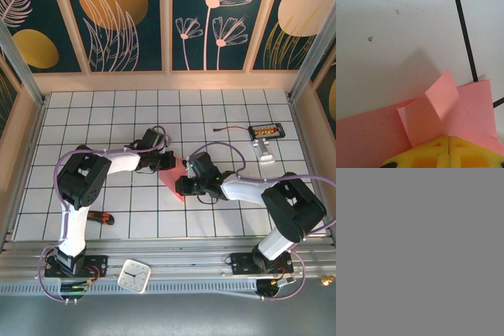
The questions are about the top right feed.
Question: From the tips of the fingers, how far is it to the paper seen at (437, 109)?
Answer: 0.023 m

